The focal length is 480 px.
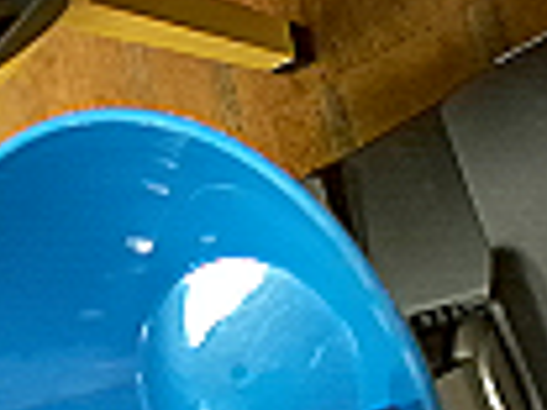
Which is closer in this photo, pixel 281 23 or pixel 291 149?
pixel 281 23

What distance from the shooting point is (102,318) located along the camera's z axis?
7.35 inches

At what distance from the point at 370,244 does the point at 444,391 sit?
0.917ft

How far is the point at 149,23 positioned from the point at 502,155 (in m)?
0.493

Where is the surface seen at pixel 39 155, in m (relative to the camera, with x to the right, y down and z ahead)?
(-0.065, -0.014, 0.143)

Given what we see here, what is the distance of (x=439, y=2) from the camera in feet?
2.557

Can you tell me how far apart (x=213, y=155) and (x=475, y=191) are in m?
0.415

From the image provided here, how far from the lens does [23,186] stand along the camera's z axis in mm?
154

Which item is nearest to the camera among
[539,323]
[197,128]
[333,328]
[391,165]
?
[197,128]

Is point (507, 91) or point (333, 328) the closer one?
point (333, 328)

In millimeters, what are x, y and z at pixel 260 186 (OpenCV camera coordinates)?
(-3, -5, 135)

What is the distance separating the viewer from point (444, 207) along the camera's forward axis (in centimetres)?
53.9

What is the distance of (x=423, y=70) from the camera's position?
81.1 centimetres

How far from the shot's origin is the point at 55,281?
0.176 m

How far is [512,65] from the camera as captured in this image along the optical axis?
1.492ft

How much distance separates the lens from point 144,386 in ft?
0.625

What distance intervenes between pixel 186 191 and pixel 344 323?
2.61 inches

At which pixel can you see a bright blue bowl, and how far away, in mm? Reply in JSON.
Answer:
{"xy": [128, 318], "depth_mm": 190}
